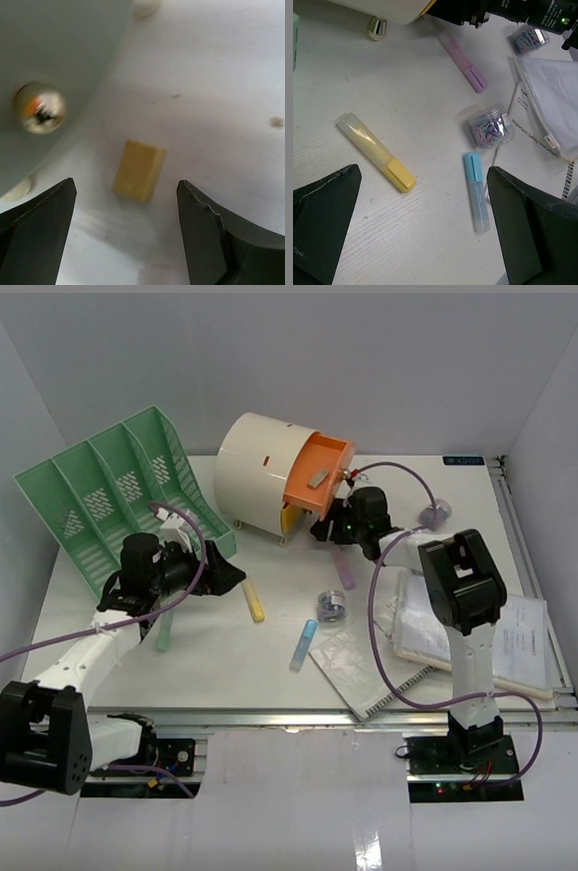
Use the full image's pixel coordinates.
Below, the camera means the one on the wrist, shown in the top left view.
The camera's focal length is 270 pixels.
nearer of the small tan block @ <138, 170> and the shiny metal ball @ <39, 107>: the shiny metal ball
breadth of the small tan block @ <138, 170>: 25 mm
